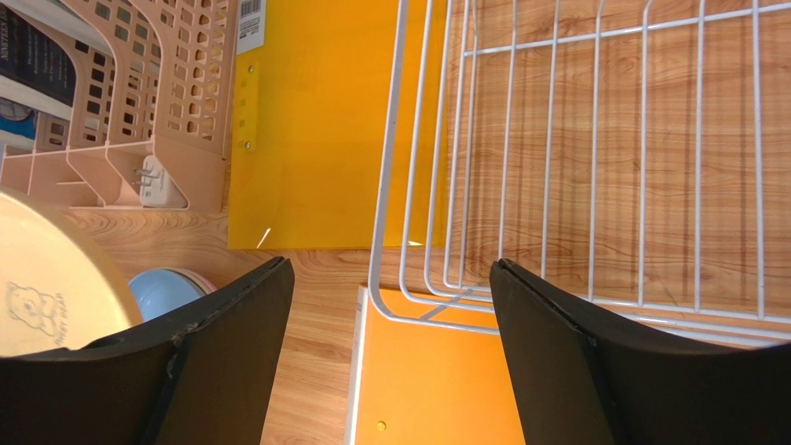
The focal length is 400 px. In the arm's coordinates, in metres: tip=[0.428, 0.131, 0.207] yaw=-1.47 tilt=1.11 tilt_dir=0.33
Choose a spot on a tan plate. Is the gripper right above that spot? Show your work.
Tan plate: pixel (70, 305)
Spot straight below the gripper: (493, 279)
Gap right in the image ≈ -0.234 m
Gap up in the image ≈ -0.017 m
Image right, in the arm's axes = (cos(yaw), sin(yaw)) = (cos(-1.47), sin(-1.47)) = (0.101, -0.995)
Image up, in the arm's axes = (-sin(yaw), cos(yaw)) = (0.995, 0.101)
Move = gap right * image right + gap up * image up = -0.234 * (0.101, -0.995) + (-0.017) * (0.995, 0.101) = (-0.041, 0.231) m
Goal = tip + move = (0.428, 0.131) + (-0.041, 0.231) = (0.387, 0.362) m
Distance to move = sqrt((-0.041)^2 + 0.231^2) = 0.235 m
Lined up (within 0.02 m)? 0.235 >= 0.02, so no
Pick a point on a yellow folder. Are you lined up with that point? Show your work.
Yellow folder: pixel (311, 87)
Spot straight below the gripper: (493, 279)
Gap right in the image ≈ -0.170 m
Gap up in the image ≈ 0.198 m
Image right, in the arm's axes = (cos(yaw), sin(yaw)) = (cos(-1.47), sin(-1.47)) = (0.101, -0.995)
Image up, in the arm's axes = (-sin(yaw), cos(yaw)) = (0.995, 0.101)
Move = gap right * image right + gap up * image up = -0.170 * (0.101, -0.995) + 0.198 * (0.995, 0.101) = (0.180, 0.189) m
Goal = tip + move = (0.428, 0.131) + (0.180, 0.189) = (0.608, 0.320) m
Distance to move = sqrt(0.180^2 + 0.189^2) = 0.261 m
Lined up (within 0.02 m)? 0.261 >= 0.02, so no
